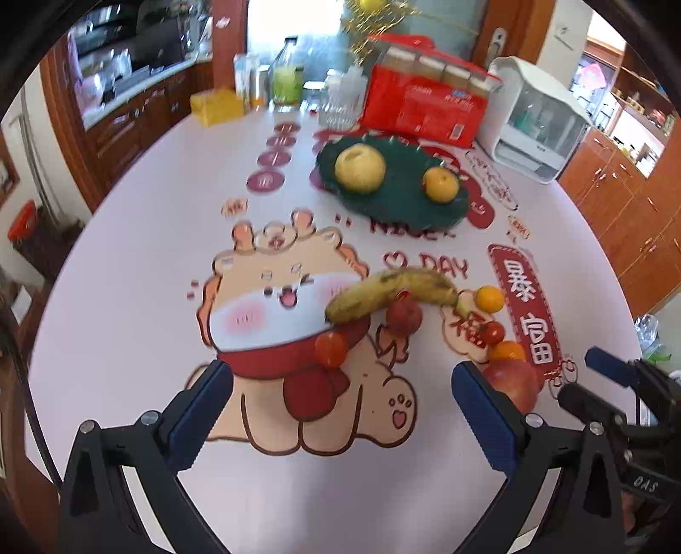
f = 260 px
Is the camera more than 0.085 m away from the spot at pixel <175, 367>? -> Yes
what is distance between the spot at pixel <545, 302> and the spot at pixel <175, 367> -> 0.467 m
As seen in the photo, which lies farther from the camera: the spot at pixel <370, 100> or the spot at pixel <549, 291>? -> The spot at pixel <370, 100>
